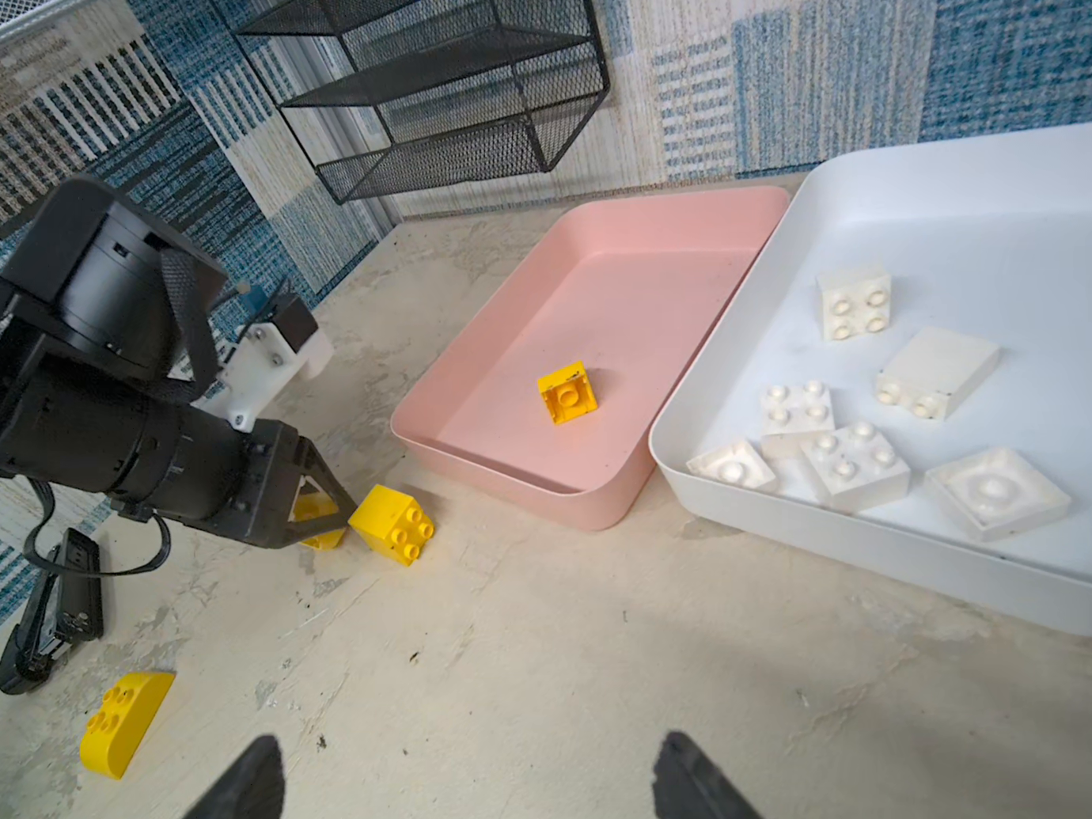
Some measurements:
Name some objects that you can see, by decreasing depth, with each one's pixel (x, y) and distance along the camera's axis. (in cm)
pink plastic bin: [631, 289], 42.8 cm
yellow toy brick: [309, 506], 37.5 cm
yellow toy brick: [567, 394], 35.7 cm
yellow toy brick: [113, 735], 33.9 cm
white toy brick: [855, 301], 29.5 cm
white toy brick: [739, 464], 27.7 cm
white toy brick: [794, 417], 27.1 cm
white toy brick: [932, 374], 25.5 cm
white toy brick: [854, 468], 23.8 cm
white toy brick: [994, 494], 22.1 cm

